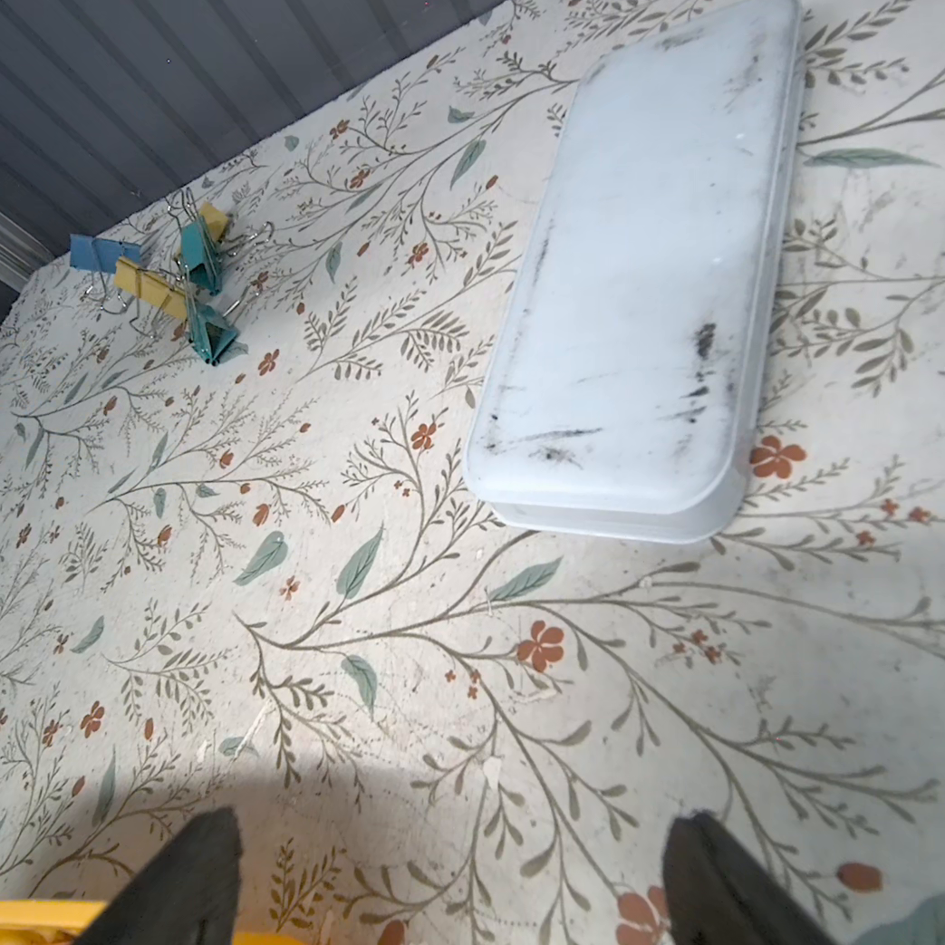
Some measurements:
Lateral offset direction of the translucent white lid near x=641, y=275 relative to the TCP: left or right?
right
What is the remaining forward travel for the fingers to reach the translucent white lid near x=641, y=275?
roughly 14.7 cm
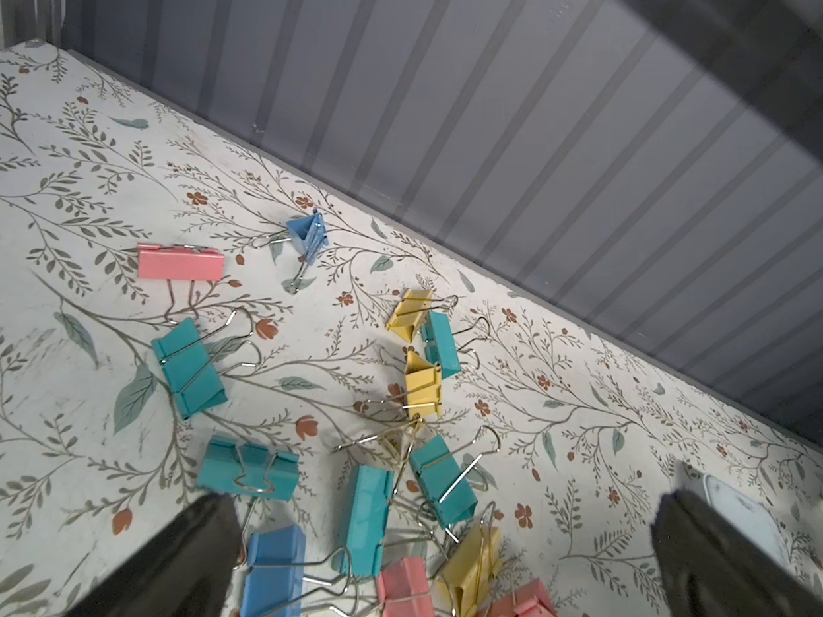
Lateral offset direction of the binder clips near x=367, y=519 relative to the TCP: left or right?
left
What is the remaining forward travel for the fingers to reach the binder clips near x=367, y=519?
roughly 10.3 cm
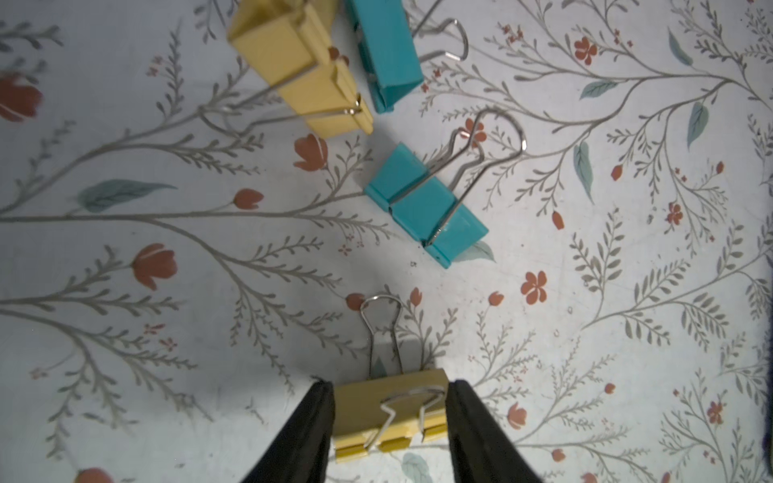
Lateral offset direction of the teal clip near x=422, y=204 relative to the TCP: left or right?
right
What is the remaining forward travel for the fingers to reach the teal clip near x=422, y=204?
roughly 4.8 cm
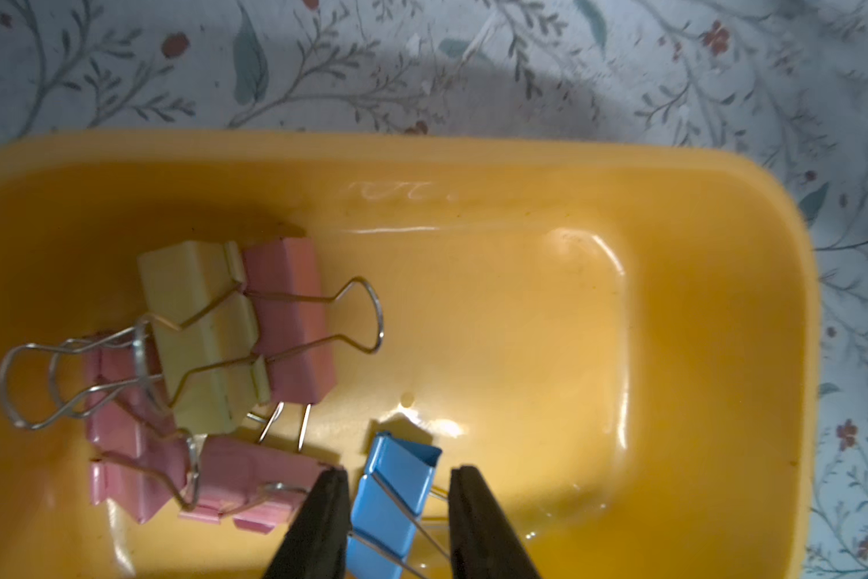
Lateral offset direction of the shallow yellow plastic tray near x=679, y=342 relative to the TCP: left or right?
right
What is the remaining forward travel for the fingers to reach the blue binder clip near x=392, y=508?
roughly 3.0 cm
